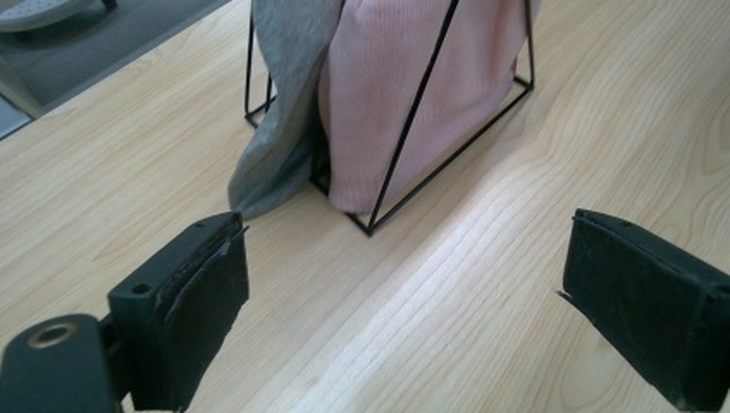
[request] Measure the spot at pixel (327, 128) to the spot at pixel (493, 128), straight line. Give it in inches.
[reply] ~5.8 in
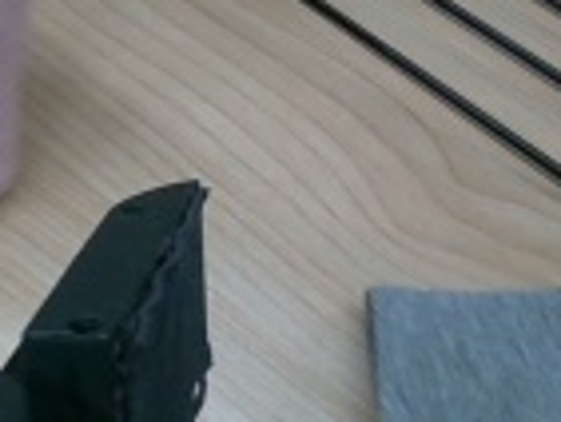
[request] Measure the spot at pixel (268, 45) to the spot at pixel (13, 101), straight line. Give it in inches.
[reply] ~3.3 in
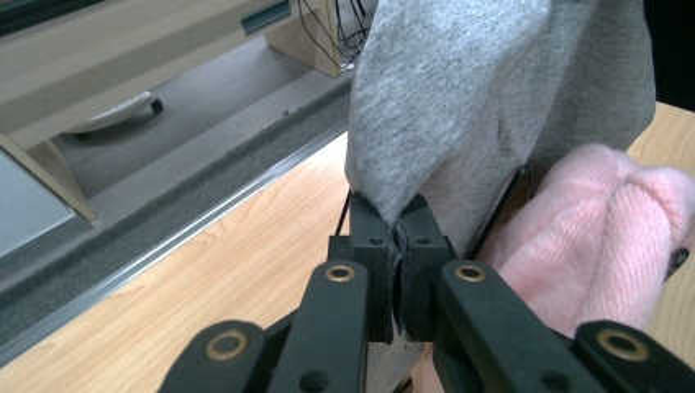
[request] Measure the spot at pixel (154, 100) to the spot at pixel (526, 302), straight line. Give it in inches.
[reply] ~71.2 in
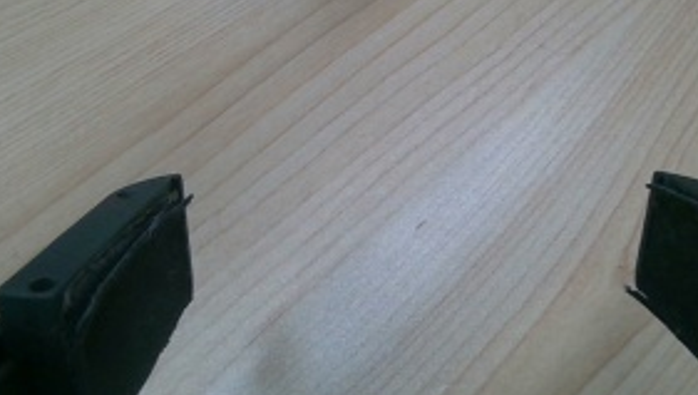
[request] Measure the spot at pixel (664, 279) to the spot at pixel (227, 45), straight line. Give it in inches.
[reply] ~6.0 in
